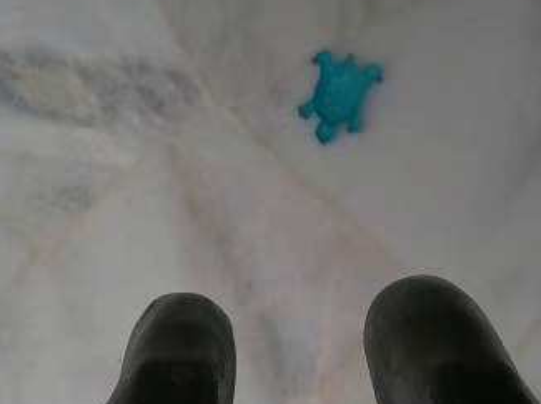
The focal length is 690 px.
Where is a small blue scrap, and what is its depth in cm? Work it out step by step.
Position in the image: (342, 88)
Opposite edges: (321, 143), (352, 55)
Apparent span = √((352 − 321)² + (143 − 55)²) = 93 px
Real span ≈ 9.3 cm
Distance = focal length × real span / apparent span = 690 × 9.3 / 93 = 69.0 cm
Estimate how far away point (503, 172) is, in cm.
64.6
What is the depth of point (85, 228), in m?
0.725
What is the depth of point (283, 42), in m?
0.693
